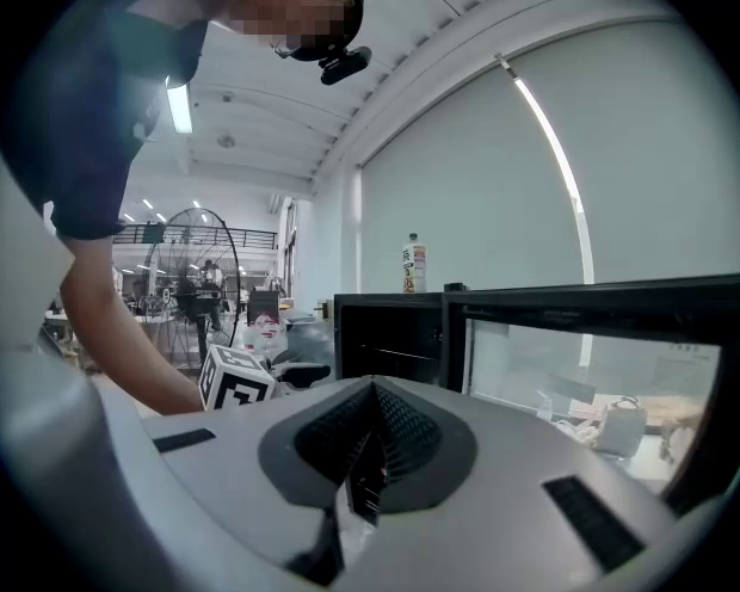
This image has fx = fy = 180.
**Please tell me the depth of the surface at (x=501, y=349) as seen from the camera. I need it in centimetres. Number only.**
23

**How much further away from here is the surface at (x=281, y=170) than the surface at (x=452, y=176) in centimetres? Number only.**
144

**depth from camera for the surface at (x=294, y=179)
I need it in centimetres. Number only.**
269

